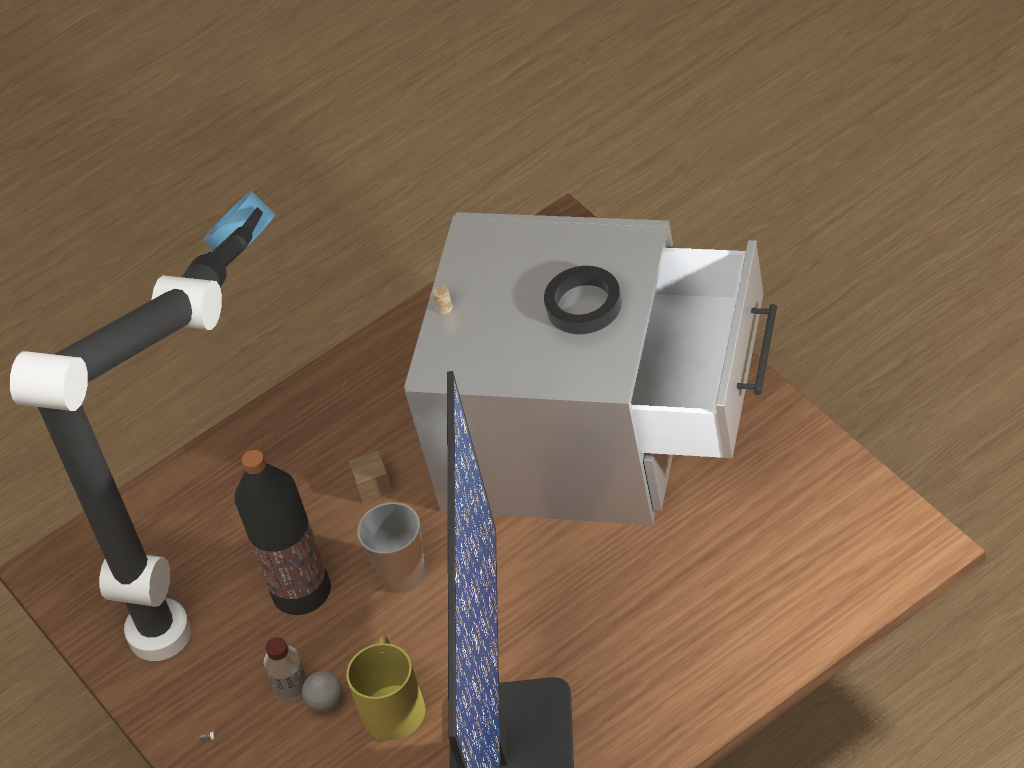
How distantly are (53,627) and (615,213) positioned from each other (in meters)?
1.85

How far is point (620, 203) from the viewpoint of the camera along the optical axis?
5549 millimetres

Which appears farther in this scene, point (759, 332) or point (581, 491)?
point (759, 332)

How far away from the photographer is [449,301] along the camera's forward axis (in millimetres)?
3942

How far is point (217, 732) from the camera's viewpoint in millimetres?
3895

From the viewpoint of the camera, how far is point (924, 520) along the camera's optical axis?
3.94 meters

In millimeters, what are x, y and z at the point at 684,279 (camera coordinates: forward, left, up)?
(4053, -252, 153)

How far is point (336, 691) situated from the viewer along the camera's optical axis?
12.655 feet

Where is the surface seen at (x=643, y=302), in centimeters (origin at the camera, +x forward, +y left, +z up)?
(391.0, -18.5, 11.5)

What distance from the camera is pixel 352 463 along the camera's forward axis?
4.11 metres

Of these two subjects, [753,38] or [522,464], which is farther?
[753,38]

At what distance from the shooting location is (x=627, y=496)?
156.02 inches

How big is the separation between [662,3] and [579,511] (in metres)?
2.15

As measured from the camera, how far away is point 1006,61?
5632 millimetres

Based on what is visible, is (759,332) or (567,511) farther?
(759,332)

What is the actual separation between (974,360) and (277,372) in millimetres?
1340

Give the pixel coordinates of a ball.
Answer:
[322,691]

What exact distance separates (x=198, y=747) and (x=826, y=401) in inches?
66.51
